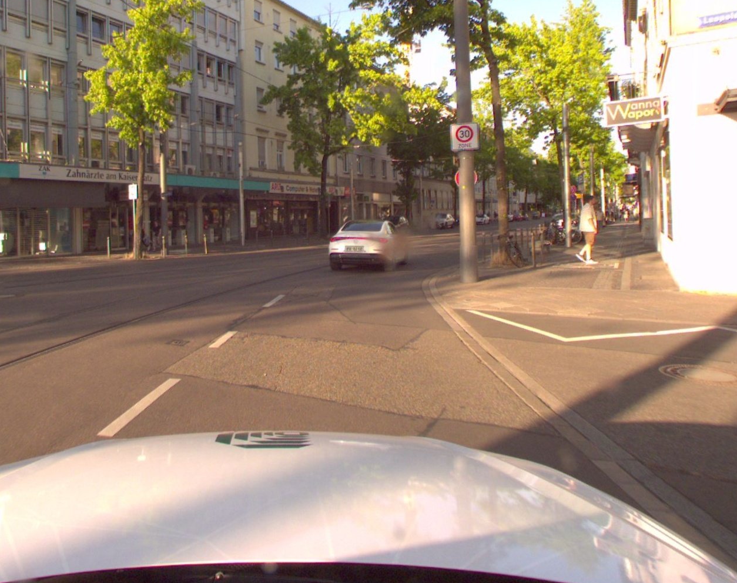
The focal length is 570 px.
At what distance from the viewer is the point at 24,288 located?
12.6m

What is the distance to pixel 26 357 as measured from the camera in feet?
19.5

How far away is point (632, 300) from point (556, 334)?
128 inches

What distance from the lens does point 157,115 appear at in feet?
74.0

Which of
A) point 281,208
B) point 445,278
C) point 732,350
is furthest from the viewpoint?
point 281,208

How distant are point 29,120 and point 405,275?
1900cm

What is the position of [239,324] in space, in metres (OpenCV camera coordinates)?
(-1.94, 0.48, 8.26)

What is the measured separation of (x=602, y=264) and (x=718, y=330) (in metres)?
8.58

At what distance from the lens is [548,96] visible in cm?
3434

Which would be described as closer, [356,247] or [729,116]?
[729,116]

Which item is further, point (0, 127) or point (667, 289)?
point (0, 127)

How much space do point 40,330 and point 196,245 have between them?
26134mm

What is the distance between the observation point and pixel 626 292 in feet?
38.3

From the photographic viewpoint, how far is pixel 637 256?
19.3m

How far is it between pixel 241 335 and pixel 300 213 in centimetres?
3884

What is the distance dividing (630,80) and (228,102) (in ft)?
78.4

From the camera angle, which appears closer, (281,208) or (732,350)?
(732,350)

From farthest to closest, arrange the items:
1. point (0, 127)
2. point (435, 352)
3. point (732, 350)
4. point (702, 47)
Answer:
point (0, 127)
point (702, 47)
point (732, 350)
point (435, 352)

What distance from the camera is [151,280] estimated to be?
45.4 ft

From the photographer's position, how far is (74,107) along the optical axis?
79.8ft

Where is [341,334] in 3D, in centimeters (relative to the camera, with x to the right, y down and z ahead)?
(-43, 54, 771)

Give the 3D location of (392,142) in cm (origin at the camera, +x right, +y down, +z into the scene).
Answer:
(183, -1364, 5319)

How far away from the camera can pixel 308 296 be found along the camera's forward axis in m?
11.3
